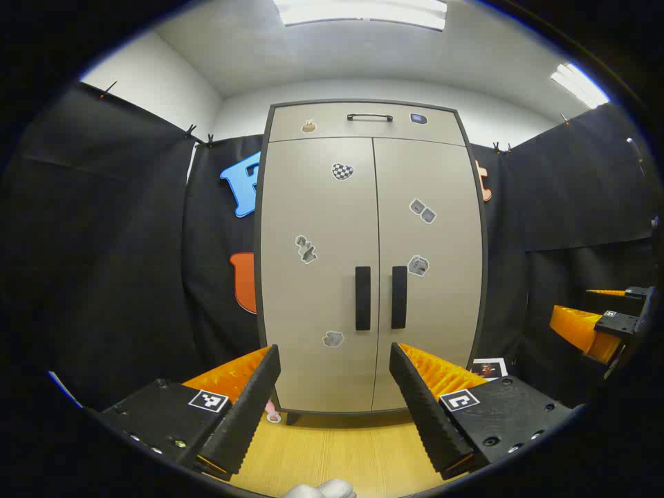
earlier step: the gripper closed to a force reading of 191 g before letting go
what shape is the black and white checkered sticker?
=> a heart
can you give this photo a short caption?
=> gripper facing a stickered two-door cabinet
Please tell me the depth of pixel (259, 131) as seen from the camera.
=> approximately 136.5 cm
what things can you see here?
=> a pale cabinet with stickers and dark handles, black curtains, big colored letters, a wooden surface and orange gripper fingers.
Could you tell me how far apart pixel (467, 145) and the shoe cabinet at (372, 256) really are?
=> approximately 42.0 cm
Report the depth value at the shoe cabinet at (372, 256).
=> approximately 43.7 cm
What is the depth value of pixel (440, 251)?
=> approximately 43.9 cm
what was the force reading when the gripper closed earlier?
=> 191 g
